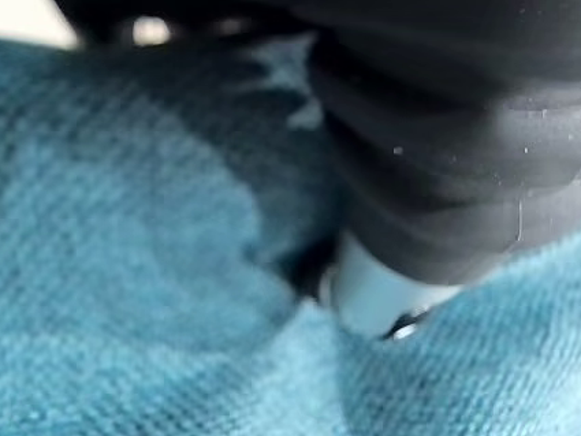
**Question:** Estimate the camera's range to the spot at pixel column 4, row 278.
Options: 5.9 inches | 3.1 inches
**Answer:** 3.1 inches

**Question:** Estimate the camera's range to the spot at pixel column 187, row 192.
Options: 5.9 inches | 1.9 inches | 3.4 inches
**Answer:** 3.4 inches

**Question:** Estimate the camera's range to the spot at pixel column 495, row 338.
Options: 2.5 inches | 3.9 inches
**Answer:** 3.9 inches

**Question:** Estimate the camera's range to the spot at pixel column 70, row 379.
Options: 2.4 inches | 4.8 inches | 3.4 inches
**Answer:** 3.4 inches

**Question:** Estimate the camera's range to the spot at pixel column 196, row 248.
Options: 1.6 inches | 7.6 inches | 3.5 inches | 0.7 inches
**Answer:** 3.5 inches

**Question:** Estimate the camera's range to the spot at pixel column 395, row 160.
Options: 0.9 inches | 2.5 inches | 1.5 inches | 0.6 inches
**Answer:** 2.5 inches

